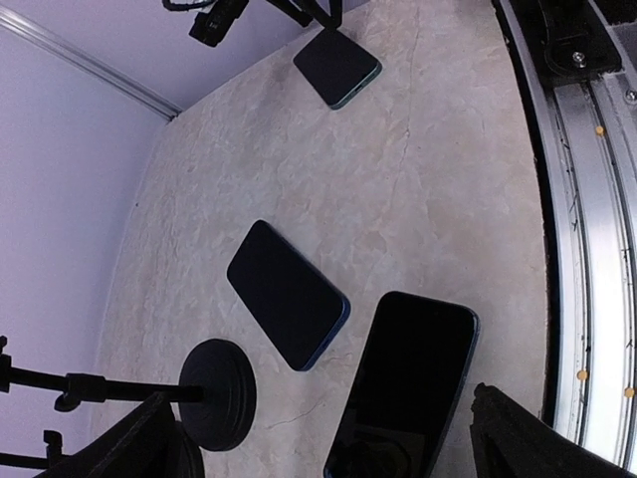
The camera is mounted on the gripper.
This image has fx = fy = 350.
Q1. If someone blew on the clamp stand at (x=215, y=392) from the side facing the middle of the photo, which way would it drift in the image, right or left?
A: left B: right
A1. A: left

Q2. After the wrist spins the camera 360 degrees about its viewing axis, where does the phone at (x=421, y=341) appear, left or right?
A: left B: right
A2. B: right

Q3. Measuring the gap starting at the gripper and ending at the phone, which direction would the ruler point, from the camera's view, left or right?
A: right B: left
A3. A: right

